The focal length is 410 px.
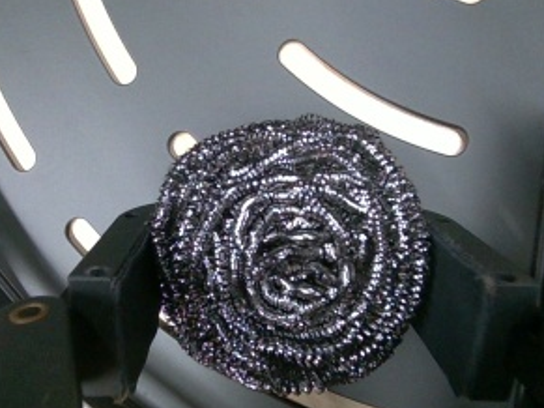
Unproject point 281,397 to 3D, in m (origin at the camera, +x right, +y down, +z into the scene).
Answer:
(0.003, 0.055, 0.117)

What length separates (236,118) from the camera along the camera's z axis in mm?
116

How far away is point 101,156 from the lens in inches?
4.64

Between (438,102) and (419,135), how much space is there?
0.01m

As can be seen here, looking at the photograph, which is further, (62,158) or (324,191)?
(62,158)

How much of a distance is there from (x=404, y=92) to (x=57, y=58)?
0.335ft

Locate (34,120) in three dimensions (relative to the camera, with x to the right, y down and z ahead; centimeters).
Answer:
(-7.2, -2.5, 11.8)

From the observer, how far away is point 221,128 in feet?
0.38

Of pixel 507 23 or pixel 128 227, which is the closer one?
pixel 128 227

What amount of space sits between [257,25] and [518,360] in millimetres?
100

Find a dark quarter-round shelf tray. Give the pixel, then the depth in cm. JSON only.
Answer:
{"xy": [404, 53], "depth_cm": 11.4}

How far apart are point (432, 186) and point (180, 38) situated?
83 mm

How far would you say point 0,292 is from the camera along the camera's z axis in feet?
0.38

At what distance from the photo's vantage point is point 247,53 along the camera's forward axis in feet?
0.38

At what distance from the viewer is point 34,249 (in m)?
0.12

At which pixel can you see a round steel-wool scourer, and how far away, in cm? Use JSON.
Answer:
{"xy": [290, 262], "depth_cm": 6.7}

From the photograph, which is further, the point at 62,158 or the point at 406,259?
the point at 62,158

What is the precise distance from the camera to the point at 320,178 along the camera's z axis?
6.7 centimetres

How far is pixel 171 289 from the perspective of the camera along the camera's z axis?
0.07 m
